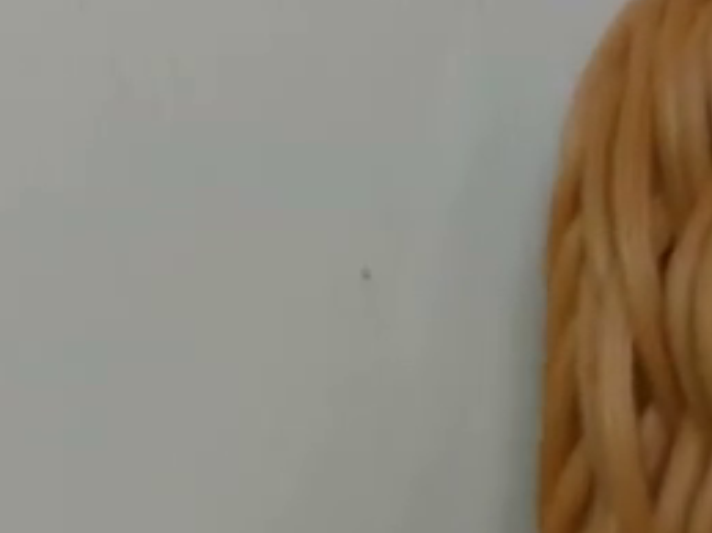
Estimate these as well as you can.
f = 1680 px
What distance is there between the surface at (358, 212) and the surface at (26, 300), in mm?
34 millimeters
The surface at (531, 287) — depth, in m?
0.171 meters
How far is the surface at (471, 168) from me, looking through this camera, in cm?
16.7 centimeters
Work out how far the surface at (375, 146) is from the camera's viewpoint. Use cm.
16.4 centimeters
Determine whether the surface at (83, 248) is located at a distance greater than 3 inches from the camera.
Yep
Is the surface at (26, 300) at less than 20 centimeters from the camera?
Yep
